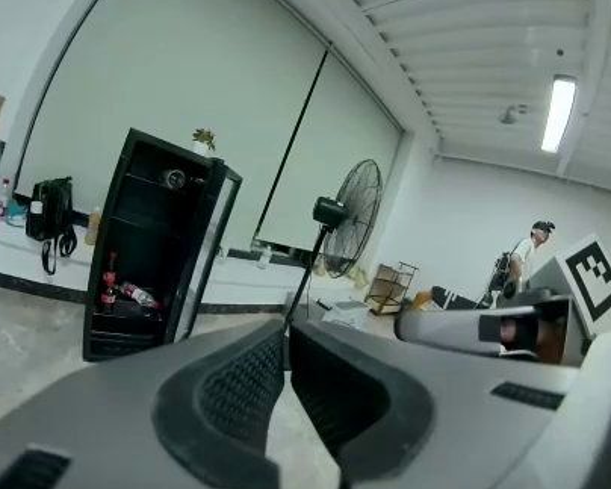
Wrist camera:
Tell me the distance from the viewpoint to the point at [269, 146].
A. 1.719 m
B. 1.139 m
A
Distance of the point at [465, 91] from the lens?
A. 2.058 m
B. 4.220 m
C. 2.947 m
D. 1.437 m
A
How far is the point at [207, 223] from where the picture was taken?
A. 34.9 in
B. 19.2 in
A
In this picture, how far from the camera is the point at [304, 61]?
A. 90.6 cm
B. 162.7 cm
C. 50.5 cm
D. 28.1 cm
B
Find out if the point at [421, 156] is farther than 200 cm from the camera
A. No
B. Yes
B
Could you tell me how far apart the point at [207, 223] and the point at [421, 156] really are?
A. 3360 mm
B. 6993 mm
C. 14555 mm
A
